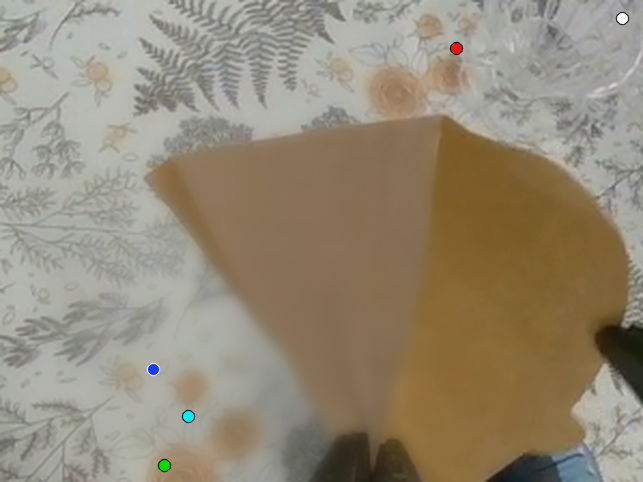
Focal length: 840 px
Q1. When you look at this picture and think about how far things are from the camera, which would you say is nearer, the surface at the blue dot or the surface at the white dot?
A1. the surface at the blue dot

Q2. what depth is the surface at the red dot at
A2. 0.596 m

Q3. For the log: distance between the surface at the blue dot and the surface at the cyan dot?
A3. 0.035 m

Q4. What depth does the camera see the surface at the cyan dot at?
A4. 0.497 m

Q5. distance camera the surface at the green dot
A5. 0.487 m

